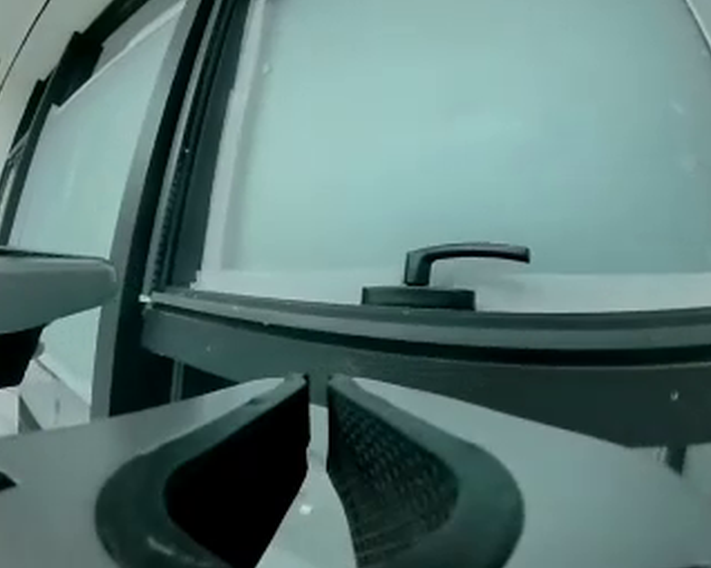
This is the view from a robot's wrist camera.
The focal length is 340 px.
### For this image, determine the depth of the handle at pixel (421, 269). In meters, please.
0.347 m.

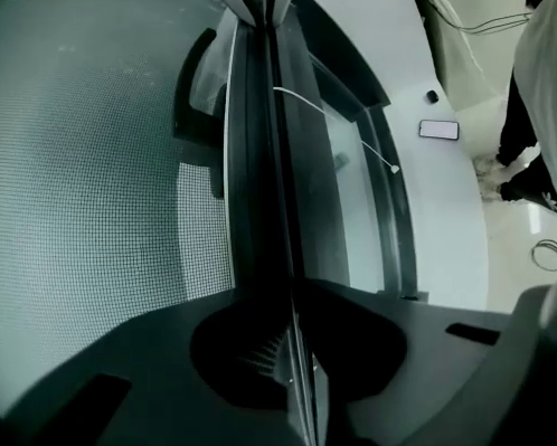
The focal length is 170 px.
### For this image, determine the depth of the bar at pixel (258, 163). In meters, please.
0.121 m.

